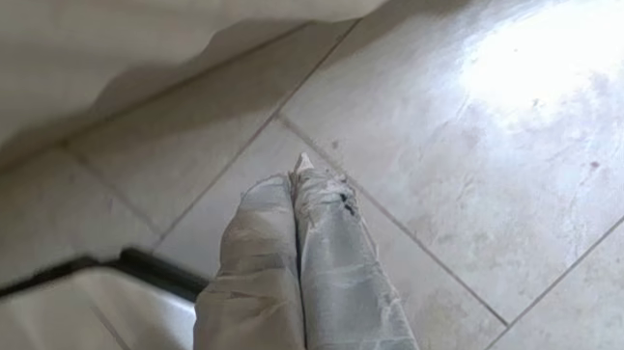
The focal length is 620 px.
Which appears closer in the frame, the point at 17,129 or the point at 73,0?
the point at 73,0

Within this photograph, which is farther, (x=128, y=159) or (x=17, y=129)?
(x=128, y=159)

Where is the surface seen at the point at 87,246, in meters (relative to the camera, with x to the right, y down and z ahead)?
(-0.260, 0.082, 0.689)

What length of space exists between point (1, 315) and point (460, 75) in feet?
1.614

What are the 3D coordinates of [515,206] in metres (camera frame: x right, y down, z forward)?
(0.207, 0.035, 0.666)

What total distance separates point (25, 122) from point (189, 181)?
0.808 feet

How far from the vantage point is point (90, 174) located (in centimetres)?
68.4

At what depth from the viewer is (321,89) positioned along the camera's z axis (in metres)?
0.673

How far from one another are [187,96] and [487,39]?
1.040 feet

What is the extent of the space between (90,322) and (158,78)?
0.851 ft

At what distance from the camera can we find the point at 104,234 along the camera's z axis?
26.97 inches

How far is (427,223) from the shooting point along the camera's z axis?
26.38 inches

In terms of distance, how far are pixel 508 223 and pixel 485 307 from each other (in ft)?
0.301

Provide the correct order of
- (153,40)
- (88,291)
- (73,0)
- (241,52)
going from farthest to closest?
(241,52) > (88,291) > (153,40) > (73,0)

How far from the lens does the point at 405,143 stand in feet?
2.196

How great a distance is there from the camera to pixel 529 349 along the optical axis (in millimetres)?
669

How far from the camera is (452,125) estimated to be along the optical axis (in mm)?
667

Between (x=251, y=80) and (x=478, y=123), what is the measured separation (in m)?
0.241

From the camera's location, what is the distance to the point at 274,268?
9.0cm

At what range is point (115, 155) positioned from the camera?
0.682m

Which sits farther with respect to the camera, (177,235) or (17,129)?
(177,235)

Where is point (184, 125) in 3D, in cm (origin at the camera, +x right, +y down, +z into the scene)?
(-14.3, -5.4, 67.9)

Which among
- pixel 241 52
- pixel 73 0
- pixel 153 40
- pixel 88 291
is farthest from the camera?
pixel 241 52
